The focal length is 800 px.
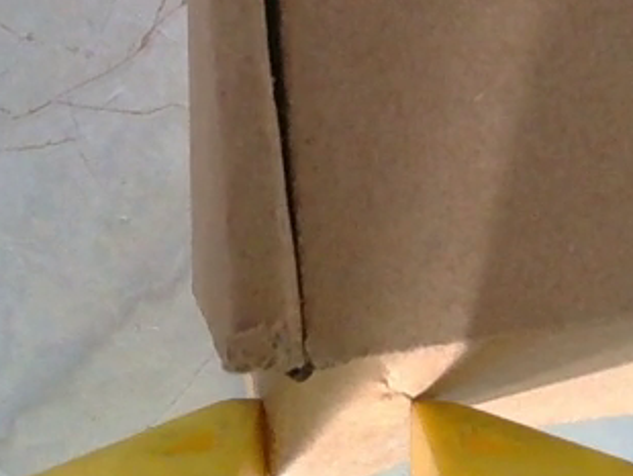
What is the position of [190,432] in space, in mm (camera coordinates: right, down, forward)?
(-13, 19, 84)

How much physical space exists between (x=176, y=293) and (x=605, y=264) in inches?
2.48

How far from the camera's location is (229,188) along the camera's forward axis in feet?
0.220

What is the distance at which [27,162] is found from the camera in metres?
0.108

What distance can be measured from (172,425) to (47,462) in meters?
0.037

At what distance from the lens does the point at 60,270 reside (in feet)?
0.364

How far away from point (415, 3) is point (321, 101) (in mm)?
12

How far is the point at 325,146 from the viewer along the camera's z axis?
68 millimetres

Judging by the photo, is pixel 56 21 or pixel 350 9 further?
pixel 56 21

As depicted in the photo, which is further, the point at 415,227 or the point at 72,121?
the point at 72,121

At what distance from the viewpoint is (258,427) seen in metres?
0.087

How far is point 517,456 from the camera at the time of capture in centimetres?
7.8

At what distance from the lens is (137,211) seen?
0.112 m

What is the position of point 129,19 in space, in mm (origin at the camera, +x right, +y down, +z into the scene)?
(-26, -30, 108)

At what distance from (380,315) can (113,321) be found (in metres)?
0.055

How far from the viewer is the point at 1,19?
10.4cm

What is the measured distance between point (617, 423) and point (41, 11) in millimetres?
111

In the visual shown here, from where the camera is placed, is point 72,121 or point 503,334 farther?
point 72,121

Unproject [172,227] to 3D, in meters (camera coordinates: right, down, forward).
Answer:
(-0.020, -0.002, 0.114)

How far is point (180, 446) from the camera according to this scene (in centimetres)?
8.1
